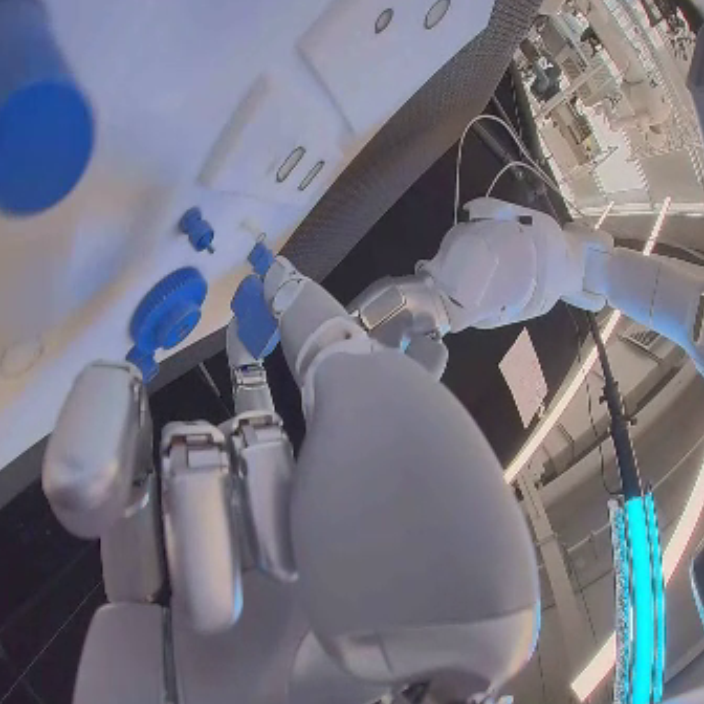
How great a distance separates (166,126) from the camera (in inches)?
3.04

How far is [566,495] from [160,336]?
10.873 ft

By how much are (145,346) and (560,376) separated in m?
1.545

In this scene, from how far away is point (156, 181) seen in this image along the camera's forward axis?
3.59 inches

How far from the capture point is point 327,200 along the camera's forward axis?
0.957 feet

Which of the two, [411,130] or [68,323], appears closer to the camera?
[68,323]

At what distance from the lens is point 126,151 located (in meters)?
0.069

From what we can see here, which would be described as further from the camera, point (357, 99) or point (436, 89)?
point (436, 89)

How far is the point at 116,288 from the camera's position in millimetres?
112

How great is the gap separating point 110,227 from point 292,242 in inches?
9.21

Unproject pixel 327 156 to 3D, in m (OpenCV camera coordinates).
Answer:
(-0.015, -0.116, 0.192)

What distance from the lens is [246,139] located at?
0.115 meters

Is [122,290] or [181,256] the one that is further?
[181,256]

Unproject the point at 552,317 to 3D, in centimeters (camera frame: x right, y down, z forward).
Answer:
(93.4, -14.8, 115.2)

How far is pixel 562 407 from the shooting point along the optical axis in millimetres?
2107

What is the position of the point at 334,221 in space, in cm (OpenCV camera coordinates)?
(-2.2, -14.7, 38.3)

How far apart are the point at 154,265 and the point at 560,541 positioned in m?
3.114

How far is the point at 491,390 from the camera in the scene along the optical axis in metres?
1.103

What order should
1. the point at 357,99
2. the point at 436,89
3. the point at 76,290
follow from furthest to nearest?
1. the point at 436,89
2. the point at 357,99
3. the point at 76,290

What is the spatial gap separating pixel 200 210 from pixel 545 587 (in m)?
3.062

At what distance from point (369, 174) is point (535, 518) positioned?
2707 millimetres

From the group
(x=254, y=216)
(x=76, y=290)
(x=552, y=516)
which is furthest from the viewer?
(x=552, y=516)

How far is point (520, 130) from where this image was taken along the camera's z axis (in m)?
0.557
